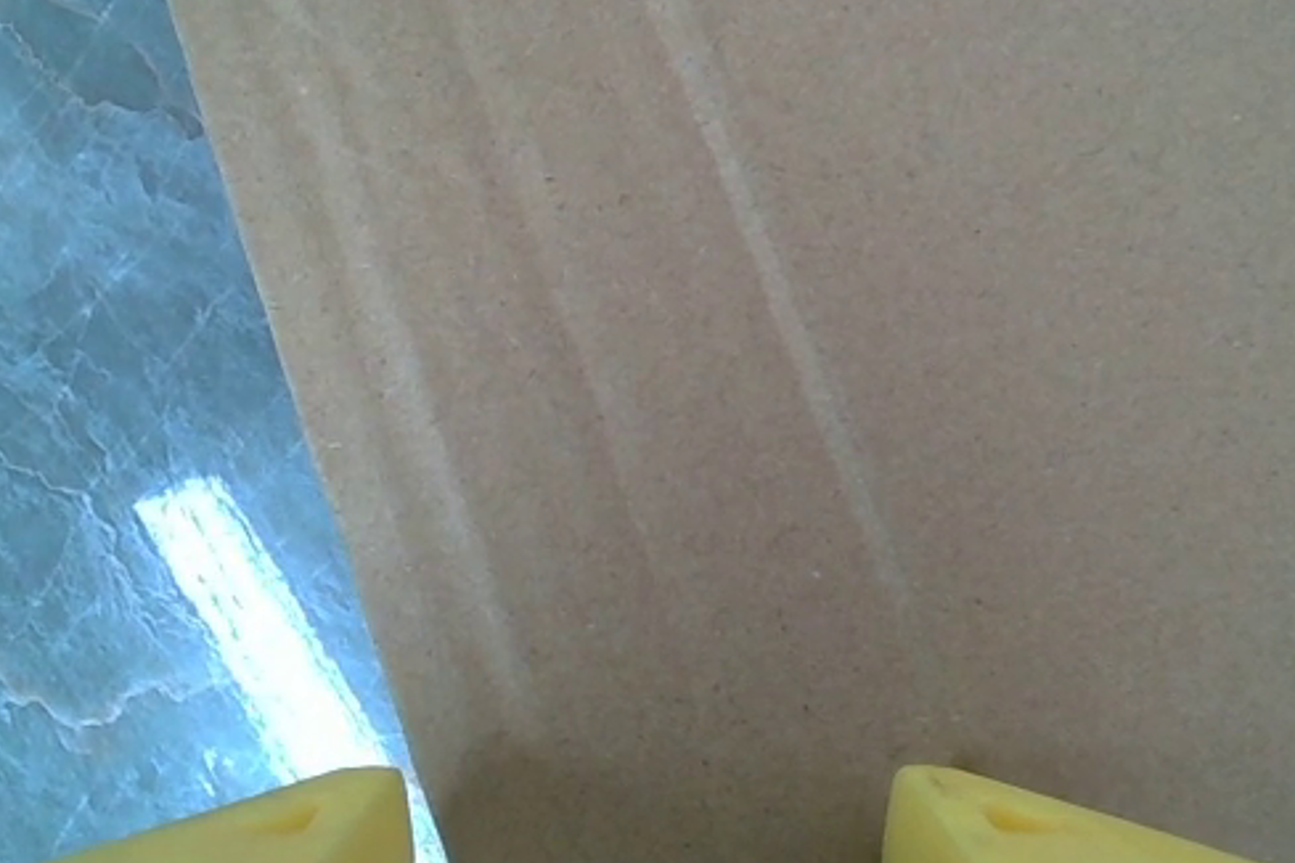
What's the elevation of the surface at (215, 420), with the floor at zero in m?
0.000 m
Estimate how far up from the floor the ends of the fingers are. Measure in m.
0.097 m
